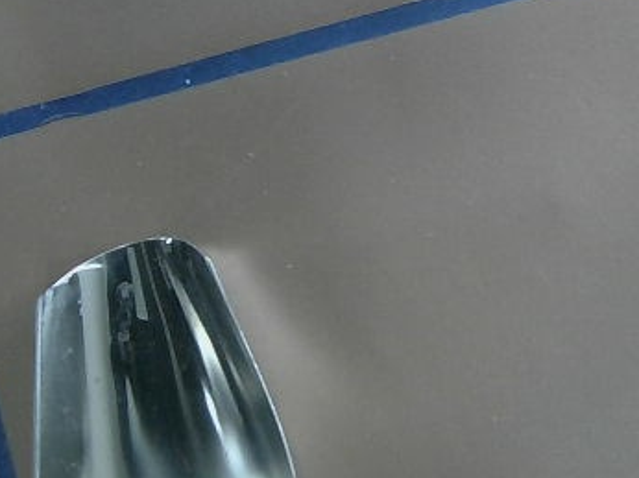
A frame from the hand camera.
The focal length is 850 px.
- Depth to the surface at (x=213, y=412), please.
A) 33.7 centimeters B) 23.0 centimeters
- A) 33.7 centimeters
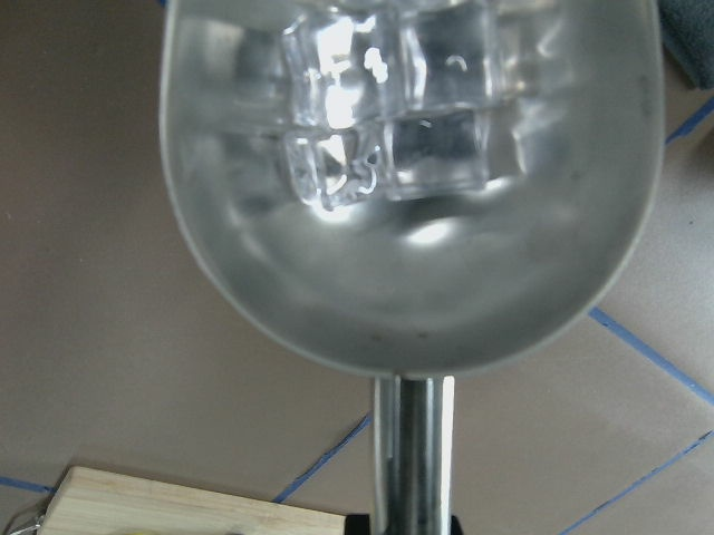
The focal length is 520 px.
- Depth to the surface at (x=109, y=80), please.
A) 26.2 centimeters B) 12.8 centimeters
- A) 26.2 centimeters
